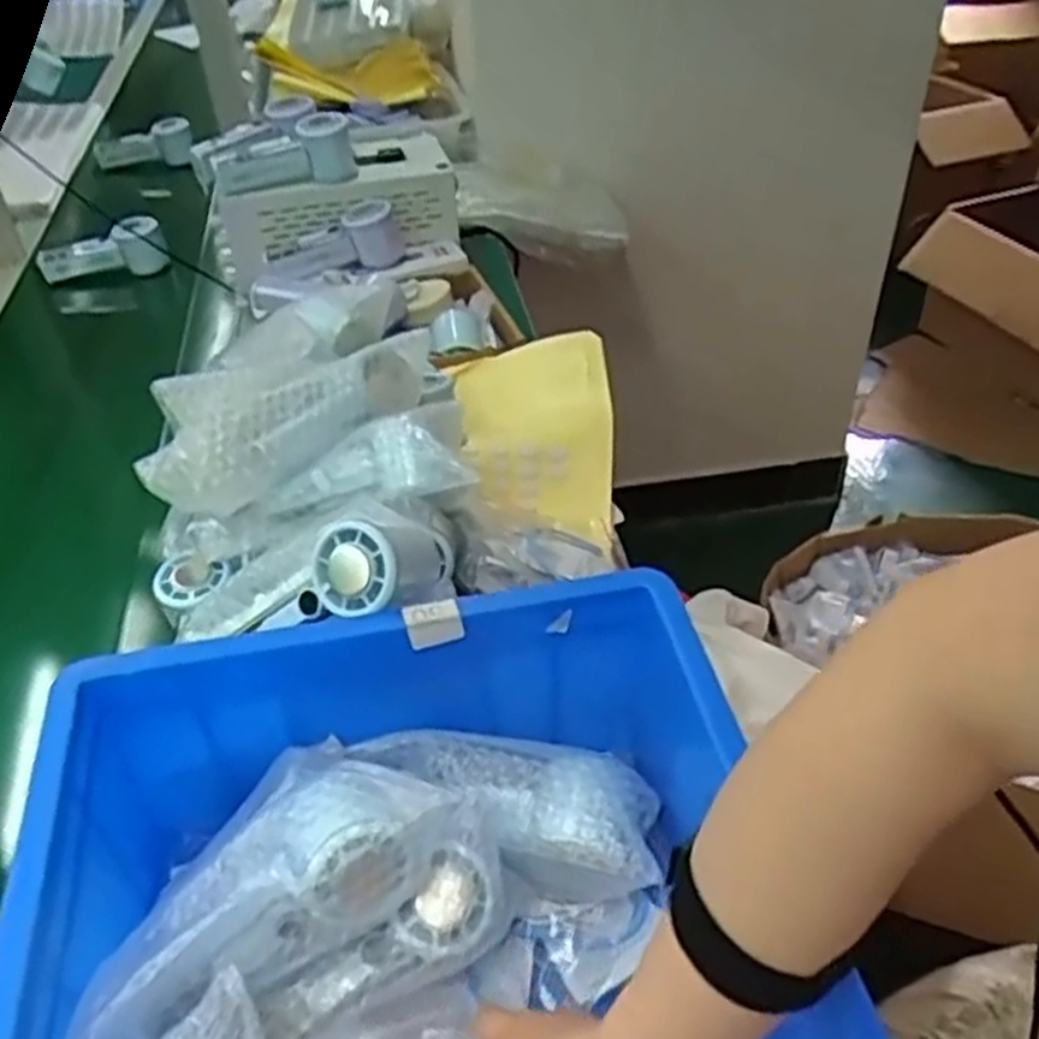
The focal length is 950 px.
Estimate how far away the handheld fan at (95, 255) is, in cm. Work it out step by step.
Edges: (36, 263), (166, 241)
Real size: about 17.2 cm
Apparent size = sqrt((166 - 36)^2 + (263 - 241)^2) = 132 px
Depth = focal length * real size / apparent size = 950 * 17.2 / 132 = 123.8 cm
